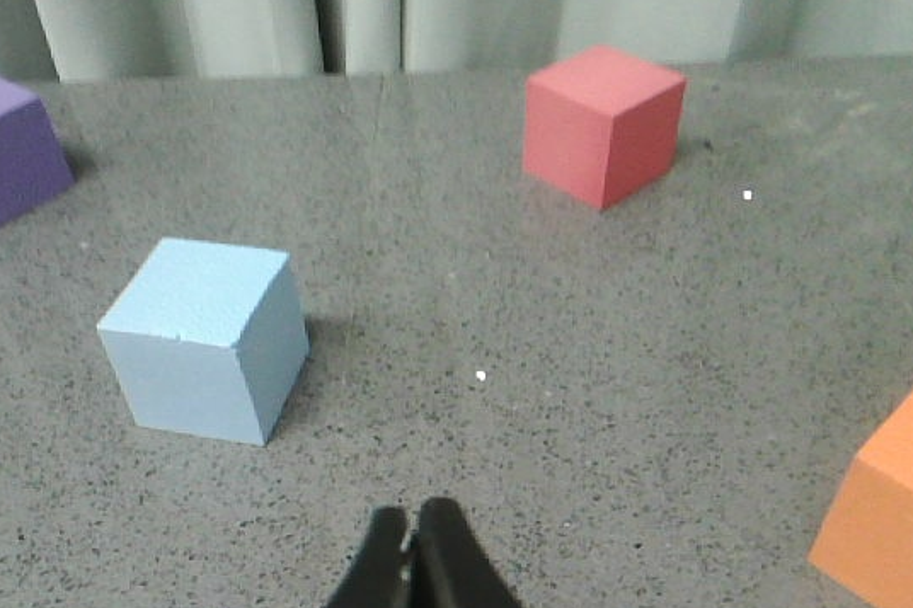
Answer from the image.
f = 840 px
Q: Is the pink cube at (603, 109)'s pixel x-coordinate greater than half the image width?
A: yes
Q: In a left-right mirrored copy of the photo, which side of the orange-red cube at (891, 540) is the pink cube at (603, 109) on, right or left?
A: right
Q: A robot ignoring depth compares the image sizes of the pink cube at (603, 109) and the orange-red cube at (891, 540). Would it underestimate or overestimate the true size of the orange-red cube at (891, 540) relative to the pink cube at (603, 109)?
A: overestimate
